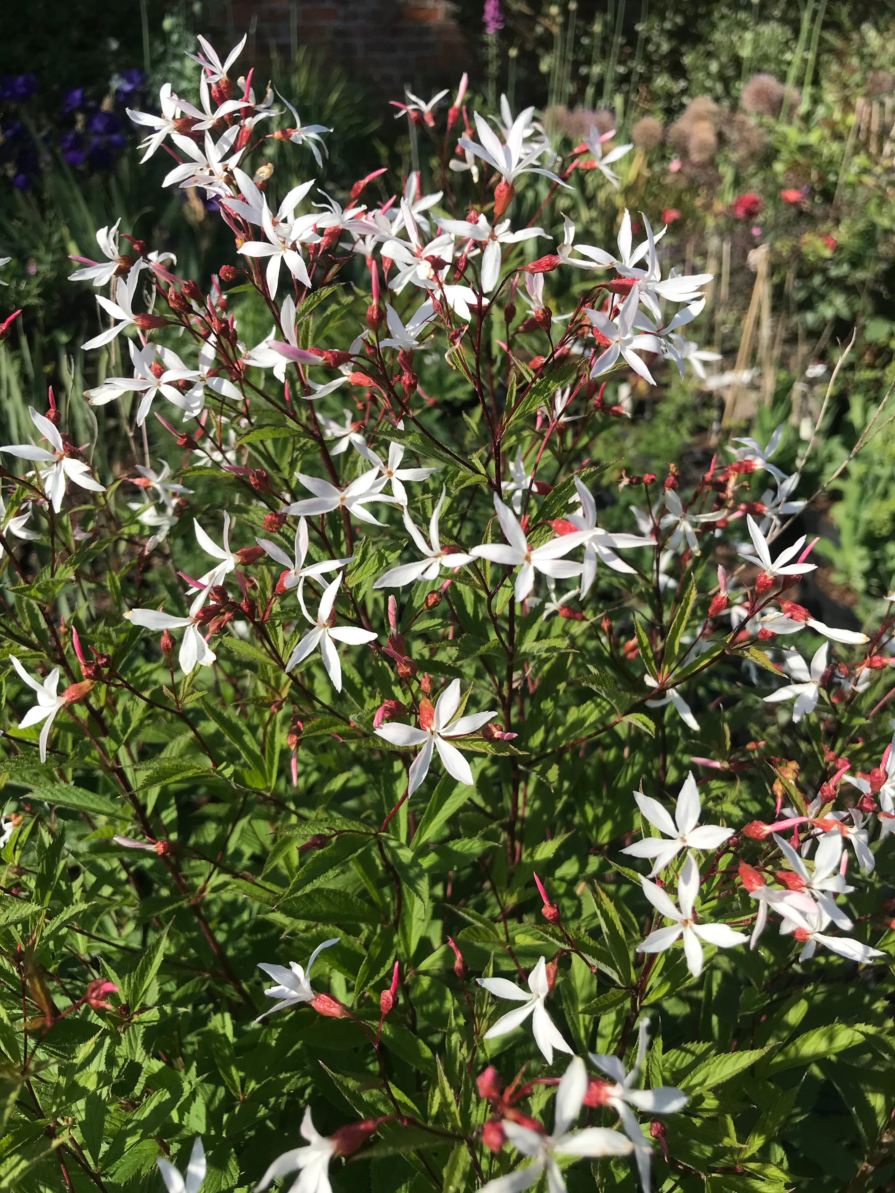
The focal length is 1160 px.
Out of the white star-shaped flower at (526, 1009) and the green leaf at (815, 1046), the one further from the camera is the green leaf.
